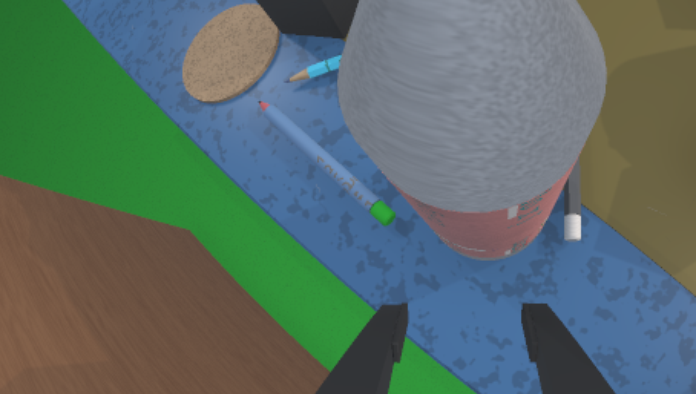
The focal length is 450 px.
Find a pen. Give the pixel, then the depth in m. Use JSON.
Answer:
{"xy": [328, 164], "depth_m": 0.272}

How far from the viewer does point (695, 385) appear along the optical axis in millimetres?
179

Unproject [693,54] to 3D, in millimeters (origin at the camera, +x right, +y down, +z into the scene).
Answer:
(214, -103, 222)

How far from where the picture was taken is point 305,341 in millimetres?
1141

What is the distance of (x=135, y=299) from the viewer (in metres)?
0.774

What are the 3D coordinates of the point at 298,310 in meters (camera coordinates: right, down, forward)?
(-0.137, 0.292, 1.167)

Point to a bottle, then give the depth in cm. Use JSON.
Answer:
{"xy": [468, 63], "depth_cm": 7.5}

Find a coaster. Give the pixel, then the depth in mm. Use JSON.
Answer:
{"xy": [230, 54], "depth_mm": 330}

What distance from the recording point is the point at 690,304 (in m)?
0.192

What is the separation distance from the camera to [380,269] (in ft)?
0.840

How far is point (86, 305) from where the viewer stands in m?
0.642

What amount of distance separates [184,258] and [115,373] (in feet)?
1.910

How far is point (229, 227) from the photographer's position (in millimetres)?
1298

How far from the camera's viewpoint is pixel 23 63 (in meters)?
2.064
